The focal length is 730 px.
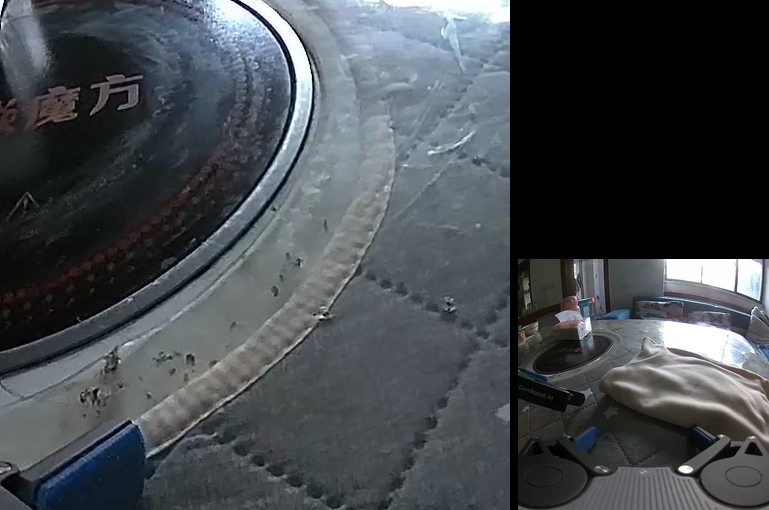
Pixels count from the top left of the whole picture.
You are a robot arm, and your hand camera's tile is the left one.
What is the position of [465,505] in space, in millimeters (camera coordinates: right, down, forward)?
(44, 55, 146)

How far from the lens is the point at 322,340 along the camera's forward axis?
18.1cm

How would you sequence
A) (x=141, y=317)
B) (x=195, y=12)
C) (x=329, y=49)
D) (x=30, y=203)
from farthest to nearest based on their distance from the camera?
1. (x=195, y=12)
2. (x=329, y=49)
3. (x=30, y=203)
4. (x=141, y=317)

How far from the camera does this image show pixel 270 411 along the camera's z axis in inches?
6.68

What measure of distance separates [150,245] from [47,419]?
6.2 centimetres

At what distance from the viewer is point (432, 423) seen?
0.530 ft

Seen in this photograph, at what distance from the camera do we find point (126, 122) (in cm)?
25.7

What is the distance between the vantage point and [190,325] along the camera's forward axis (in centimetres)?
19.1

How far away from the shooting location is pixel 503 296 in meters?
0.183

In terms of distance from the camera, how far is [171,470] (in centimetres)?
16.2

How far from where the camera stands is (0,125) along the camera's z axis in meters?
0.267

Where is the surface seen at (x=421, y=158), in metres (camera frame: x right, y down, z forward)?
(0.052, -0.031, 0.221)

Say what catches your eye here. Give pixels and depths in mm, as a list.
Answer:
- round black cooktop (25,171): 245 mm

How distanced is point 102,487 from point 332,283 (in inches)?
3.53

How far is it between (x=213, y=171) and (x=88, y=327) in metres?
0.068

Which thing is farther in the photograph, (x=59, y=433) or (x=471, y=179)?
(x=471, y=179)

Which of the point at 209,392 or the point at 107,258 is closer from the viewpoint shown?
the point at 209,392

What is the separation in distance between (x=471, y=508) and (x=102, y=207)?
0.144 metres
